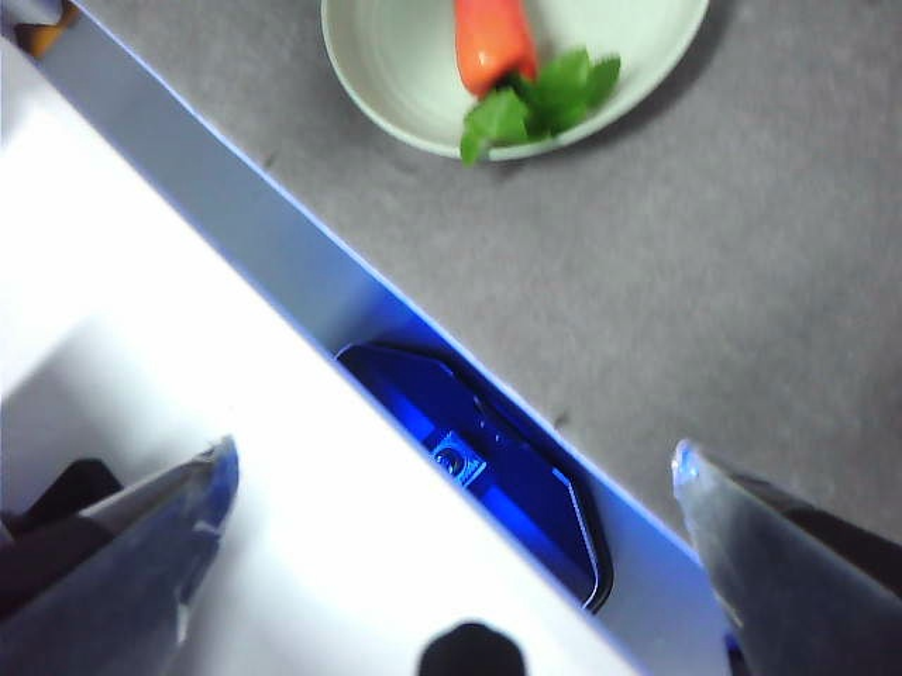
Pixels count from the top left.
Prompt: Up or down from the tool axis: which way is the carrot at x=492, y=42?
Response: It's up.

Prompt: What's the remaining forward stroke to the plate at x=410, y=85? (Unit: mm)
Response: It's 256mm.

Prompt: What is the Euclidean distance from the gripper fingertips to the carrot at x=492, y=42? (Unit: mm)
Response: roughly 230mm

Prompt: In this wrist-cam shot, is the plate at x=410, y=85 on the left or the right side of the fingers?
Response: I'm going with left.

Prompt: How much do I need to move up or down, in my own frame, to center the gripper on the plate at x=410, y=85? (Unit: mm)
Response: A correction of 74mm up.

